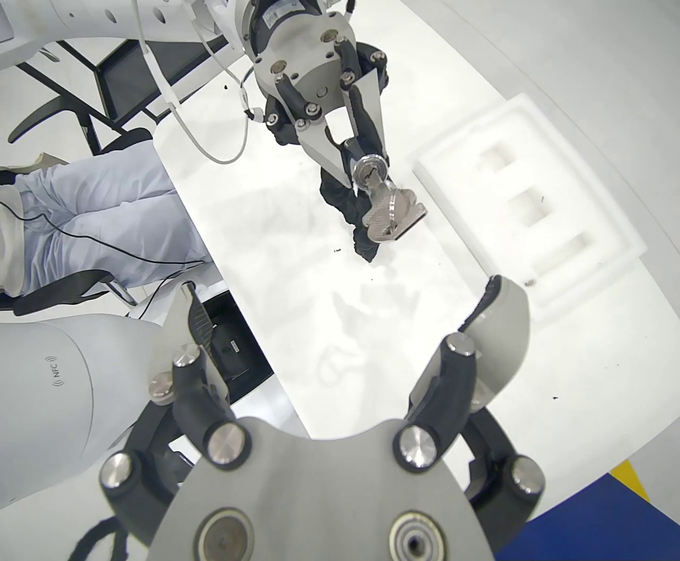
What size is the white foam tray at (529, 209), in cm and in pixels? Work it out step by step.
Real span ~ 32.4 cm
Opposite edges: (468, 123), (591, 293)
Span in the image = sqrt((591 - 468)**2 + (293 - 123)**2) = 210 px
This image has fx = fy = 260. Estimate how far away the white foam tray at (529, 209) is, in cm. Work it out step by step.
Depth = focal length * real span / span in the image = 260 * 32.4 / 210 = 40.1 cm
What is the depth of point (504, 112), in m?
0.392
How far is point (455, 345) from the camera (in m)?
0.081
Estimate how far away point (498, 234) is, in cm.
37.7
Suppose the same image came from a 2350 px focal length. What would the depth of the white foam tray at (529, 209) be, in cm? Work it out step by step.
Depth = focal length * real span / span in the image = 2350 * 32.4 / 210 = 362.6 cm
